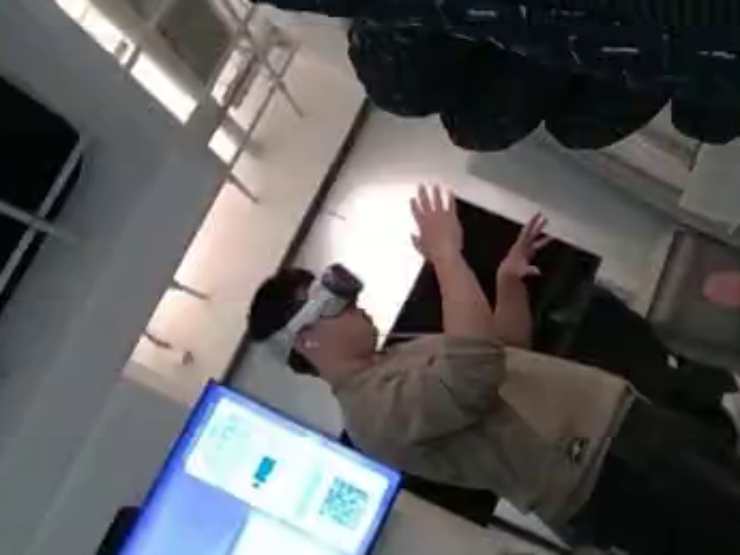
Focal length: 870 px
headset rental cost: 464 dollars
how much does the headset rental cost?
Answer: the headset rental costs 464 dollars.
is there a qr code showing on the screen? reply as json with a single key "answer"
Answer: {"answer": "yes"}
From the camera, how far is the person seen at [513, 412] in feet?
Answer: 4.5 ft
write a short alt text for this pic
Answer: a person wearing a headset holds both hands up in front of them in a tilted indoor shot.
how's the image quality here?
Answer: a bit blurry and low-res
